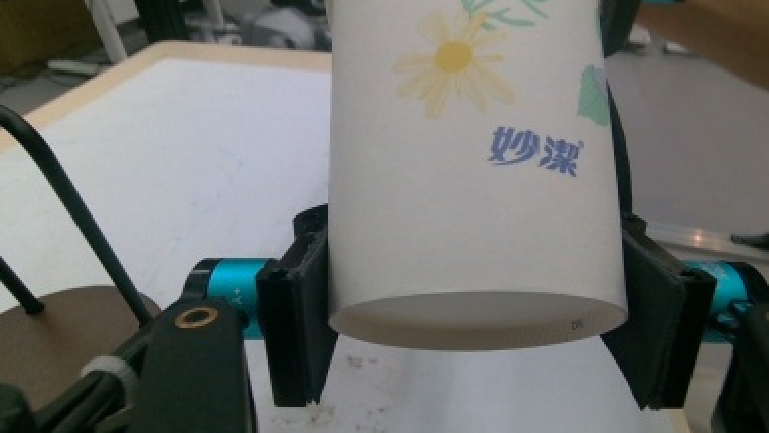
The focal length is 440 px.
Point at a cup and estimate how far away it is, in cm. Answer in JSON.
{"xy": [472, 172], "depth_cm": 6.9}
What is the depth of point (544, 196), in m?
0.070
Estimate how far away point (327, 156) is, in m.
0.388
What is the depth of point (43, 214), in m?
0.308
